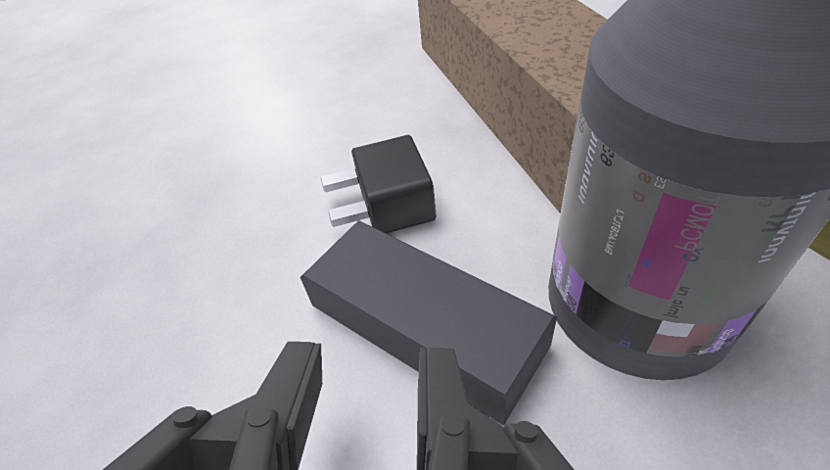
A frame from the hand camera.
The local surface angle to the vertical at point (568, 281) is 0°.
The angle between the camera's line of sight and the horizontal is 47°.
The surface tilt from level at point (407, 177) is 1°.
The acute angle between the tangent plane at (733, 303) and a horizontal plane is 90°.
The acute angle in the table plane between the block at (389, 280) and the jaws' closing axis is 34°.
